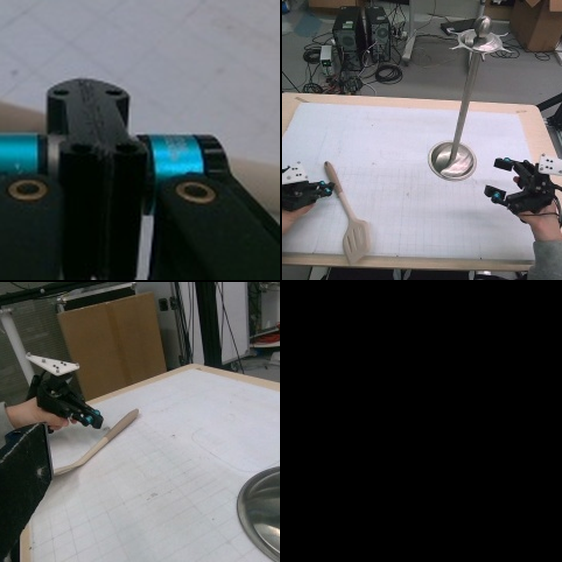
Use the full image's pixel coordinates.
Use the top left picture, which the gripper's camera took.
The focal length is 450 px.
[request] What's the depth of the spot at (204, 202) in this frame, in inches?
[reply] Approx. 2.7 in
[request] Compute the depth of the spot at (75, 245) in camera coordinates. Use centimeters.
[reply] Approx. 7.5 cm
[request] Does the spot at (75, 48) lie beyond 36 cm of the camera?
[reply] Nope
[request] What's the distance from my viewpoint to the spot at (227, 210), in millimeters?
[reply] Approx. 66 mm
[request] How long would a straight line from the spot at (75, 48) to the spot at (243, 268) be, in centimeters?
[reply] Approx. 12.4 cm
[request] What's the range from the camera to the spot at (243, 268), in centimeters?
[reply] Approx. 5.6 cm
